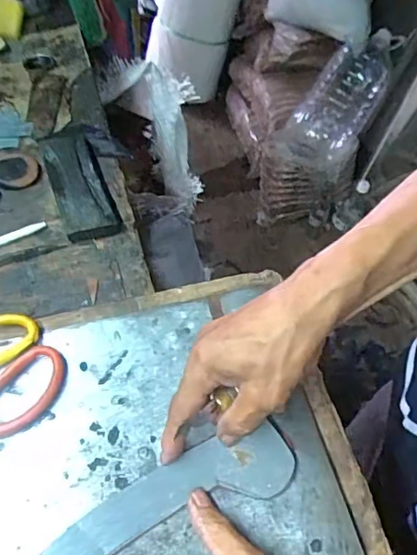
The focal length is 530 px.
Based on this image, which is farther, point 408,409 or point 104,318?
point 408,409

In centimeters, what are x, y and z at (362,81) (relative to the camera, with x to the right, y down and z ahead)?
(45.3, -57.8, 158.1)

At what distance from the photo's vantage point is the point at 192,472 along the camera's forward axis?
37.1 centimetres

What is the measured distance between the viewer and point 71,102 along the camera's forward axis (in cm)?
68.8

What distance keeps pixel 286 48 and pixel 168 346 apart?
5.035 feet

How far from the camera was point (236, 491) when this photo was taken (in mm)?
366

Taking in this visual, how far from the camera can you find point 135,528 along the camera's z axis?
354 millimetres

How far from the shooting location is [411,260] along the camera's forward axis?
341 mm

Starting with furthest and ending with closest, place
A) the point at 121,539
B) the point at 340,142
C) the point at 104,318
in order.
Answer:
the point at 340,142 > the point at 104,318 > the point at 121,539

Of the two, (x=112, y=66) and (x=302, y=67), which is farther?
(x=302, y=67)

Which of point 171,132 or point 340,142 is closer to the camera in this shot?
point 171,132

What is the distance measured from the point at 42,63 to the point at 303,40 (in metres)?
1.119

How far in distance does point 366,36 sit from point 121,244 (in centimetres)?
140.8

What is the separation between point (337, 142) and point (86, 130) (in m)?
1.135

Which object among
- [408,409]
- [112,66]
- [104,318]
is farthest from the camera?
[112,66]

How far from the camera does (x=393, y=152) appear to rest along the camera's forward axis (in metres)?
1.709

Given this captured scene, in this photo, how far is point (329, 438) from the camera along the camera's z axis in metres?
0.392

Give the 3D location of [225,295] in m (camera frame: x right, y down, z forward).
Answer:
(0.015, 0.016, 0.455)

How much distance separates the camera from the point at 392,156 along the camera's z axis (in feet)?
5.649

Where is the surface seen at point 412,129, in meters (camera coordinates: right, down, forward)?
(0.625, -0.453, 1.641)

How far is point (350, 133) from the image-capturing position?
1.633m

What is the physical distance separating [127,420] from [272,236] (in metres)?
1.355

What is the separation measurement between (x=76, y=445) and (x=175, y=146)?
0.670 metres
